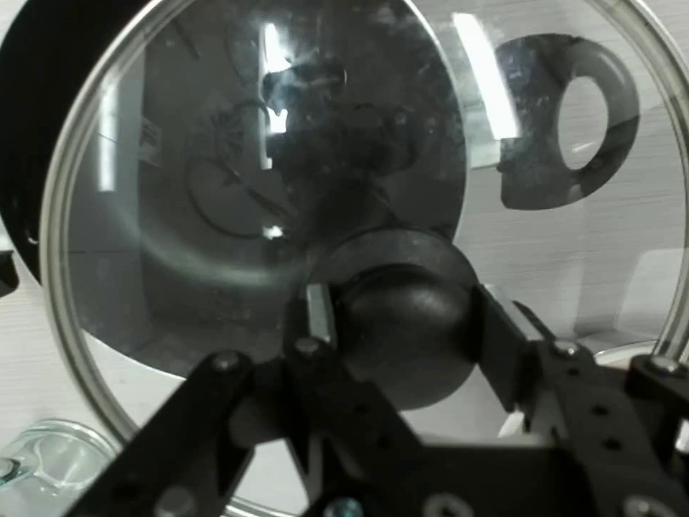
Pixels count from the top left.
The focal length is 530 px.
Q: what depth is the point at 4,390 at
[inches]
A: Around 17.8 inches
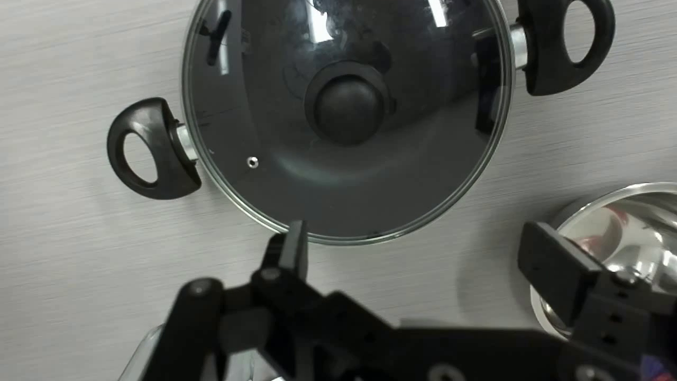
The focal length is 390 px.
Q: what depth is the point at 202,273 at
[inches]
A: Around 18.8 inches
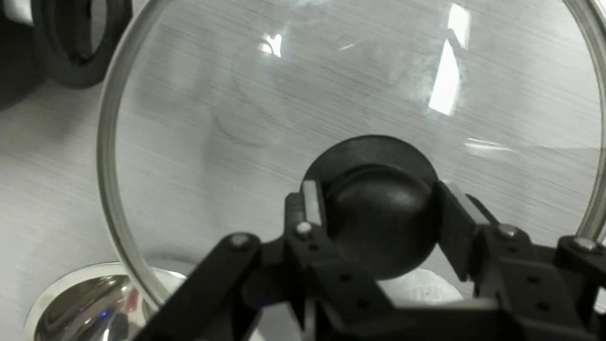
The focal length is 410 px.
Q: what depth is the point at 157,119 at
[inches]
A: Around 12.6 inches
